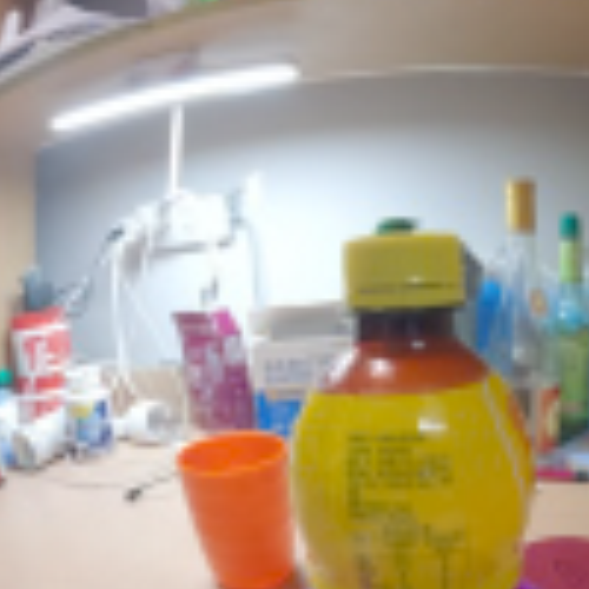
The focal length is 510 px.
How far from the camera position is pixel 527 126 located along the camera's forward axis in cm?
67.6

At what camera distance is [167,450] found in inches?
23.91

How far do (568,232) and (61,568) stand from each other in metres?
0.571

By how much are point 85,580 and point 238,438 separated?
0.556 ft

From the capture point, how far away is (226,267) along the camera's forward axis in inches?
32.52

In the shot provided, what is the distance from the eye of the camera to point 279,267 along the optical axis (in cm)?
79.9

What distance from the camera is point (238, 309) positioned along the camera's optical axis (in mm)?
826

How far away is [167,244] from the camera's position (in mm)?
848

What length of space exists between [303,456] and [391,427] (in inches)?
0.77

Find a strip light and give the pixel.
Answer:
(173, 97)

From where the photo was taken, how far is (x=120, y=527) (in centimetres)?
41.3

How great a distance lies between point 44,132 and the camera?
69.1 cm

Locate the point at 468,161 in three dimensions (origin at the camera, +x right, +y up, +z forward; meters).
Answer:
(0.242, 0.200, 0.706)

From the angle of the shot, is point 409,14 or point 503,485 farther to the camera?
point 409,14

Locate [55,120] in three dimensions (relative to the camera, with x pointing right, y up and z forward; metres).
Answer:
(-0.355, 0.257, 0.647)

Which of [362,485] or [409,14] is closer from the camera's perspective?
[362,485]

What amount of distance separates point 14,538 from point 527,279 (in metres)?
0.553

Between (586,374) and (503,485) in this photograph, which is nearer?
(503,485)
